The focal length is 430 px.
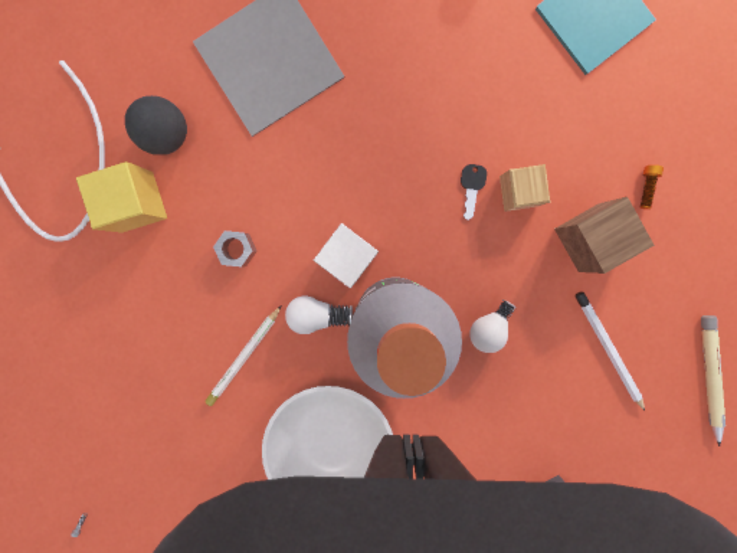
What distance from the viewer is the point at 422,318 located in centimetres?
20.9

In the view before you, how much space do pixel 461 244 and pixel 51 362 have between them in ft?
1.103

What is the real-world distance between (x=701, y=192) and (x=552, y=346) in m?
0.163

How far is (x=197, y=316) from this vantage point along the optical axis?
0.339 metres

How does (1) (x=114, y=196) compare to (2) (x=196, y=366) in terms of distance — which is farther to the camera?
(2) (x=196, y=366)

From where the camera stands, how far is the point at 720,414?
325 millimetres

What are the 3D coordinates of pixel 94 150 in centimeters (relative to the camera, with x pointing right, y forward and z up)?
(-21.3, 33.5, 9.8)

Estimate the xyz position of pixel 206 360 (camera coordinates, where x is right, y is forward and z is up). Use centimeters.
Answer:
(-12.8, 34.0, -6.6)

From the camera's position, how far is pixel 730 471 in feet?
1.104

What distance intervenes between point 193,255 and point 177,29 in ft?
0.568

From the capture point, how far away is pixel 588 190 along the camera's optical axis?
33.0 cm

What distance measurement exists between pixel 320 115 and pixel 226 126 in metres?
0.073

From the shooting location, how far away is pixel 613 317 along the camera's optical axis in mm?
334

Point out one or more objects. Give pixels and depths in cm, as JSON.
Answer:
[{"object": "bottle", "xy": [405, 344], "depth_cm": 18.7}, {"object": "bulb", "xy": [315, 314], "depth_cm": 31.2}, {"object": "pencil", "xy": [242, 357], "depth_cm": 33.3}, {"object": "nut", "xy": [223, 246], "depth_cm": 32.7}, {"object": "cube", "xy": [346, 255], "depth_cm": 30.2}, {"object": "bowl", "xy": [323, 434], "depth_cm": 33.7}]

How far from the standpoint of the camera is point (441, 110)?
0.330m

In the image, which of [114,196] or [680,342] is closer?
[114,196]

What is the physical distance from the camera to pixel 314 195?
0.334 metres
